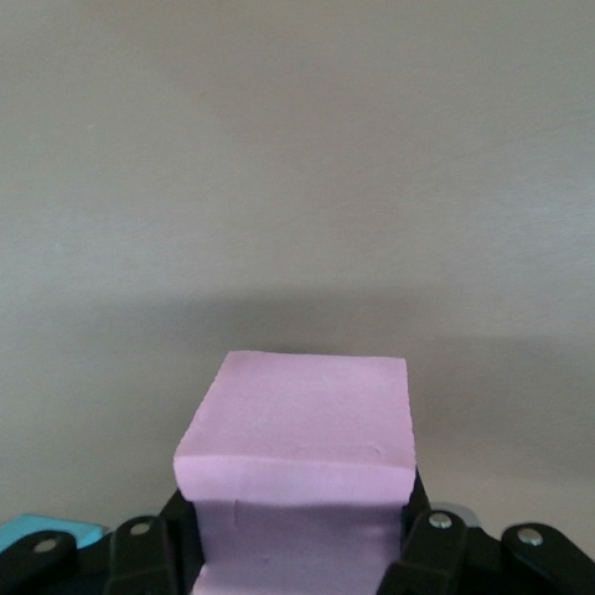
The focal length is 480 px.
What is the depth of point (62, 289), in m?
0.31
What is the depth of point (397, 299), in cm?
27.4
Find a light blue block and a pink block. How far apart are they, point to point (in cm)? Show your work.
Light blue block: pixel (25, 523), depth: about 32.0 cm
Pink block: pixel (294, 458), depth: about 11.5 cm
Difference across the image: about 23.0 cm
Depth difference = 32.0 - 11.5 = 20.5 cm
Distance = sqrt(difference across the image^2 + depth difference^2) = sqrt(23.0^2 + 20.5^2) = 30.8 cm
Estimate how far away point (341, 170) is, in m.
0.28
